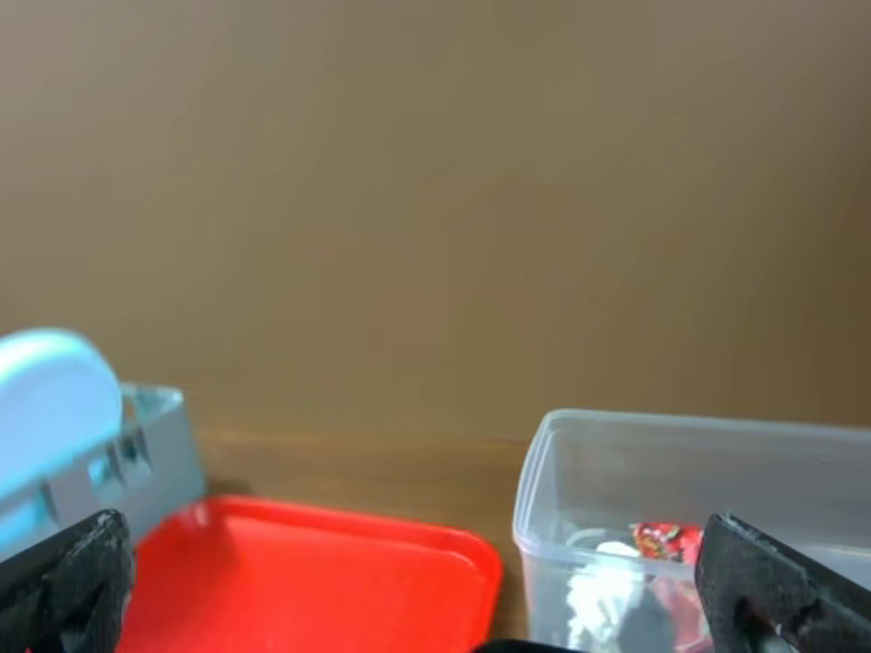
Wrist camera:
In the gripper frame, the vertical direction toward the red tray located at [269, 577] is down.
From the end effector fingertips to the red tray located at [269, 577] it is 409 mm.
